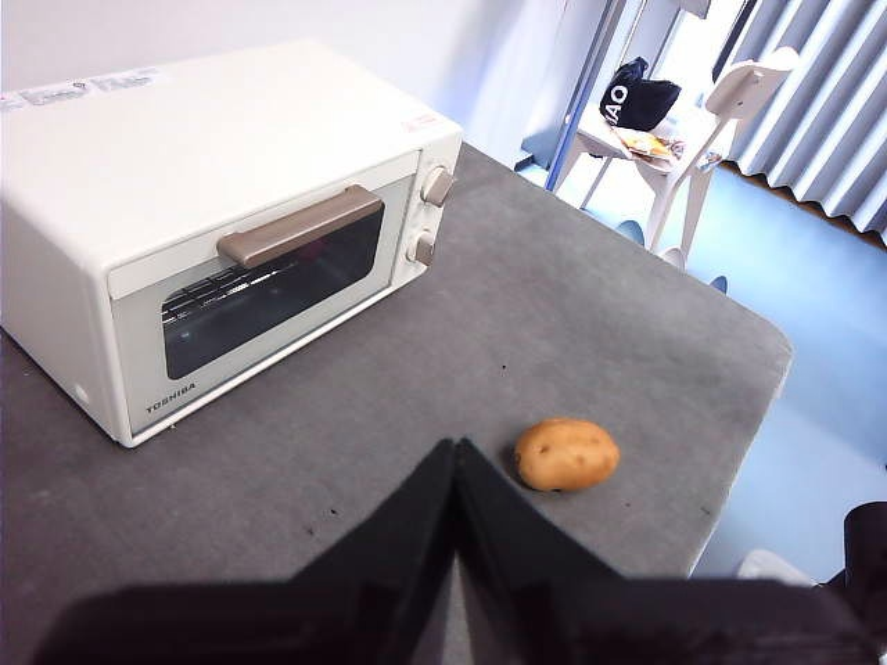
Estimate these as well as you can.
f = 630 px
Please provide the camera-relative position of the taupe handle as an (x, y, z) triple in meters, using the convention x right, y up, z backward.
-0.133, 0.056, -0.413
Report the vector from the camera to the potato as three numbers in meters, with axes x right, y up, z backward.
0.094, -0.103, -0.536
